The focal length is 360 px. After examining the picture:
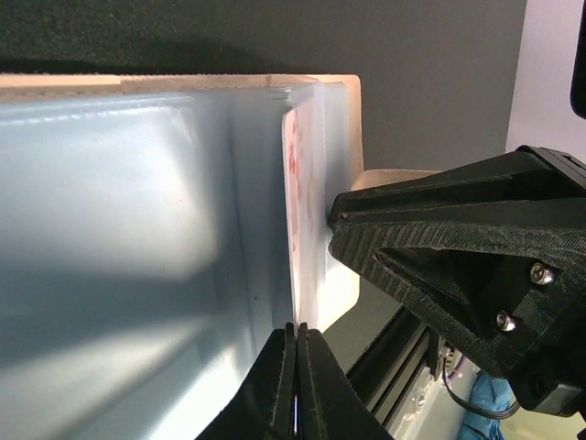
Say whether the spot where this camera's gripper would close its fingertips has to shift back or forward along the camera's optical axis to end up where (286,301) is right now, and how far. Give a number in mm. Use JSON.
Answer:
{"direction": "forward", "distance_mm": 21}

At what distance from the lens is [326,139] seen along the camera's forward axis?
12.8 centimetres

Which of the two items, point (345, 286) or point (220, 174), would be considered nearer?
point (220, 174)

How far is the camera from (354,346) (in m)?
0.194

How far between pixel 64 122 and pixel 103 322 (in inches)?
1.60

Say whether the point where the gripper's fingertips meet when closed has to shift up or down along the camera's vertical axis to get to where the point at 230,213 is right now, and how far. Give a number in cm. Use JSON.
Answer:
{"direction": "up", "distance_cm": 3.6}

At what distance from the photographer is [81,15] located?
64 mm

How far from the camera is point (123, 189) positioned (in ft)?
0.242

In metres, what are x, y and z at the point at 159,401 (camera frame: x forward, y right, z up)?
(0.091, -0.034, -0.046)

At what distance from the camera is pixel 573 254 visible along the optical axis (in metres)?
0.097

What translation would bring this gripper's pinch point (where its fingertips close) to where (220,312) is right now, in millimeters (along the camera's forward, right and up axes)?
(6, -22, 8)

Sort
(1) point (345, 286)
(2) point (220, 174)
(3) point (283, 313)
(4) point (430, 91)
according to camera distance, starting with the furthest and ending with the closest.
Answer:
(4) point (430, 91)
(1) point (345, 286)
(3) point (283, 313)
(2) point (220, 174)

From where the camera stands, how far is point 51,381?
0.069 meters

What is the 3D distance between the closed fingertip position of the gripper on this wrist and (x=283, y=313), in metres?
0.022

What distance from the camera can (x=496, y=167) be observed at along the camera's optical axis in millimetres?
132

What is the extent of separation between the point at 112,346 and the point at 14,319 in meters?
0.021

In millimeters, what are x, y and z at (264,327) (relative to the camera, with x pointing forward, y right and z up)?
(116, -10, -34)

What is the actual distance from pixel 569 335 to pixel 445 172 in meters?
0.066

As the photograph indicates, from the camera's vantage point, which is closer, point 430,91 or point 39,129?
point 39,129

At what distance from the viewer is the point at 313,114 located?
11.8 cm

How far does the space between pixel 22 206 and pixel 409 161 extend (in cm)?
19.4

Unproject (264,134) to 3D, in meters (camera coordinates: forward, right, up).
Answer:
(0.101, -0.008, 0.025)

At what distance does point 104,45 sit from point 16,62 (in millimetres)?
16

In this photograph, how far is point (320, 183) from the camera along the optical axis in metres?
0.128

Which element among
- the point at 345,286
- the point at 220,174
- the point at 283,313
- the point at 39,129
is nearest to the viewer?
the point at 39,129

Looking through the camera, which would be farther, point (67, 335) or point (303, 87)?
point (303, 87)

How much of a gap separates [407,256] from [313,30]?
0.275ft
